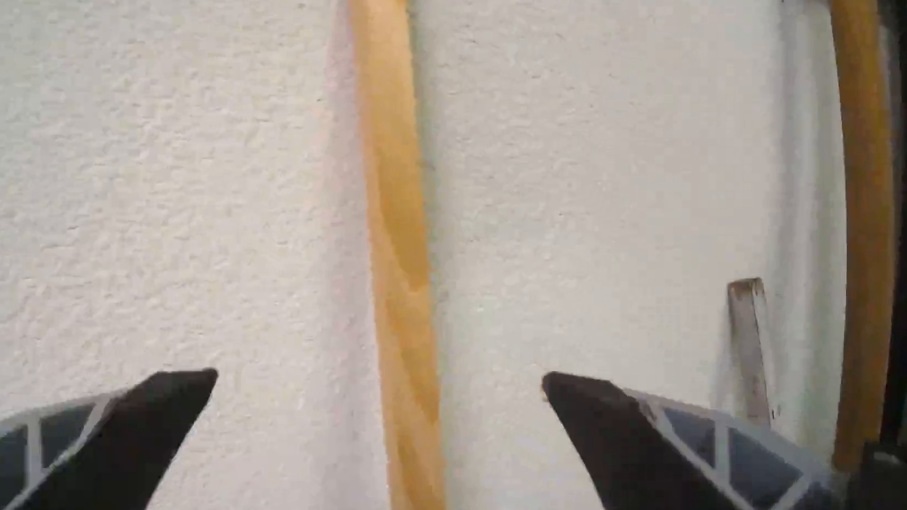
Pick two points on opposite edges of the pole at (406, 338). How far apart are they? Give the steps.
Actual size ≈ 2.5 cm
Endpoints: (376, 341), (436, 336)
Apparent size = √((436 − 376)² + (341 − 336)²) = 60 px
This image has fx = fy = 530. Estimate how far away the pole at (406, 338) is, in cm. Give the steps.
Distance = focal length × actual size / apparent size = 530 × 2.5 / 60 = 22.1 cm
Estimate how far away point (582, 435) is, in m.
0.096
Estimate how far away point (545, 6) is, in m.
0.278
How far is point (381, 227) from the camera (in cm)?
21.2
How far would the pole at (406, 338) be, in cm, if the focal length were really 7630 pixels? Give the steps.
Distance = focal length × actual size / apparent size = 7630 × 2.5 / 60 = 317.9 cm
